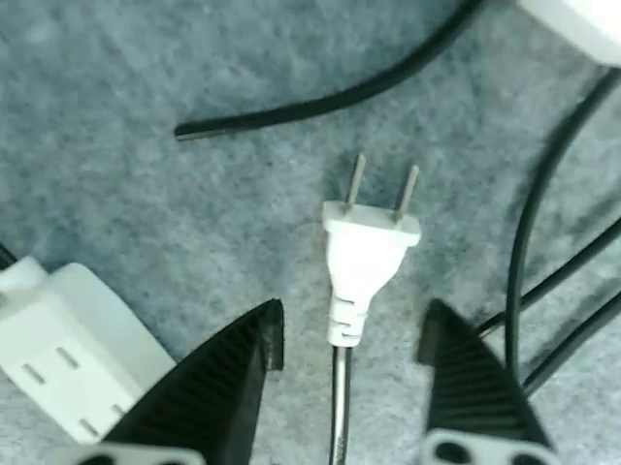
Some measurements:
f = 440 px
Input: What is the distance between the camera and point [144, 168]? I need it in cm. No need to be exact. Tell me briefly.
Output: From where the picture was taken, point [144, 168] is about 11 centimeters away.
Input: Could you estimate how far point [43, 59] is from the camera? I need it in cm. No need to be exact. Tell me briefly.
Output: The distance from the camera to point [43, 59] is 10 centimeters.
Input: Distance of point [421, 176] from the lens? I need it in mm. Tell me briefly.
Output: In this image, the depth of point [421, 176] is roughly 108 millimeters.
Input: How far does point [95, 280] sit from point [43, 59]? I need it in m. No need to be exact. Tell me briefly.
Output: The Euclidean distance from point [43, 59] to point [95, 280] measures 0.06 meters.
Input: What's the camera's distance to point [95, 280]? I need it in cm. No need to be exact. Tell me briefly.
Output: Point [95, 280] lies at roughly 12 centimeters from the camera.
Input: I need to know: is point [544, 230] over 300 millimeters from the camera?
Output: no
